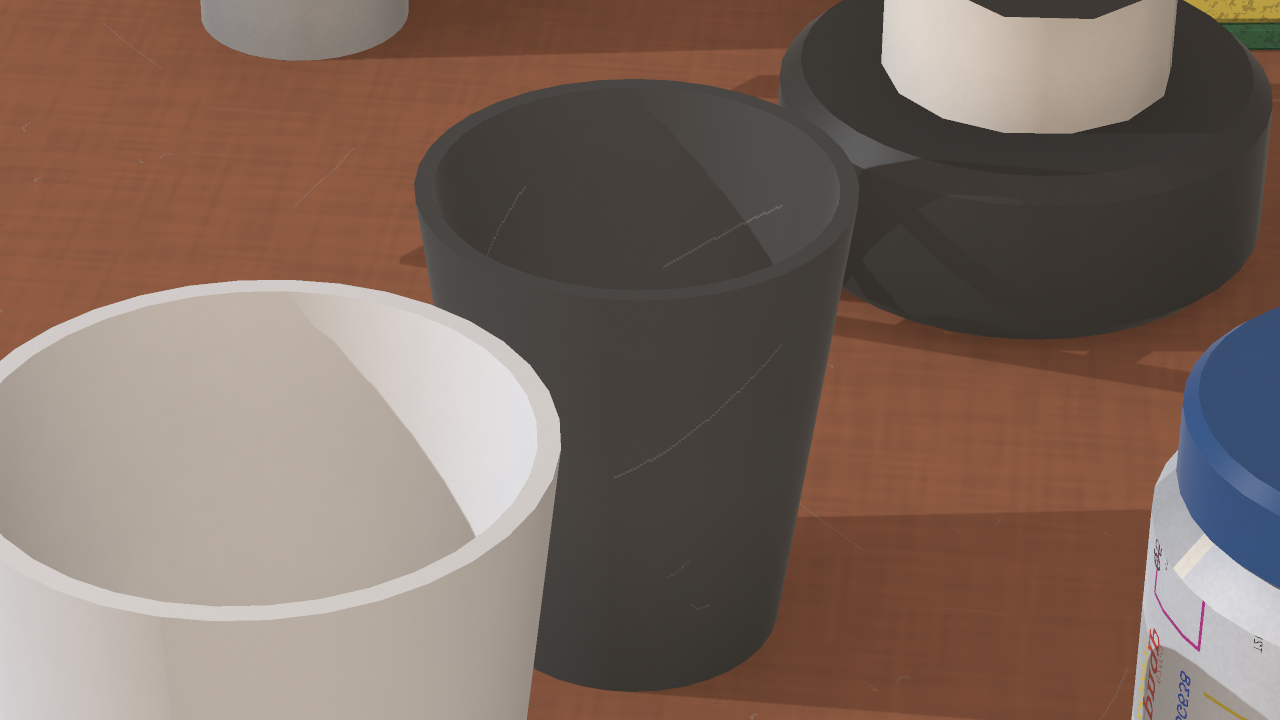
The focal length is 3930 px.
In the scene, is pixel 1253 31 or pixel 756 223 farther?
pixel 1253 31

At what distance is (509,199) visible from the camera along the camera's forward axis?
0.643 meters

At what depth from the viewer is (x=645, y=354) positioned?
0.594 meters

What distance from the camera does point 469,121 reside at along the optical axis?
633 mm

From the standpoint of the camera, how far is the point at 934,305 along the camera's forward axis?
2.389 ft

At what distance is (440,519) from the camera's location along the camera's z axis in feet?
1.763

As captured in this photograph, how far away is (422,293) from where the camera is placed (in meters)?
0.744

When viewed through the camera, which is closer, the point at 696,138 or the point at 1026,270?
the point at 696,138

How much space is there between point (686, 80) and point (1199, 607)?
11.92 inches

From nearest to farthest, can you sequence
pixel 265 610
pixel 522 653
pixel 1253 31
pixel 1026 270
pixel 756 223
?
1. pixel 265 610
2. pixel 522 653
3. pixel 756 223
4. pixel 1026 270
5. pixel 1253 31

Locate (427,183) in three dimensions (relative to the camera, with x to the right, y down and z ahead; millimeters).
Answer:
(-33, -28, 616)

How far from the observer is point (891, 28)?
74.0cm

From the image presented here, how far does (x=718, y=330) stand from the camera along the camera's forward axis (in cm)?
59.4

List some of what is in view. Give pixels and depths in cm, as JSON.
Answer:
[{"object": "cup", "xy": [653, 367], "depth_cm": 59.6}]

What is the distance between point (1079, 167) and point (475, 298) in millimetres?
159

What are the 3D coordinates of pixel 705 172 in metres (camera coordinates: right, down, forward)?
(0.011, -0.031, 0.647)

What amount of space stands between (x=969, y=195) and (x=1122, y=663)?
106 mm

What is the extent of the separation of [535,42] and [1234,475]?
13.02 inches
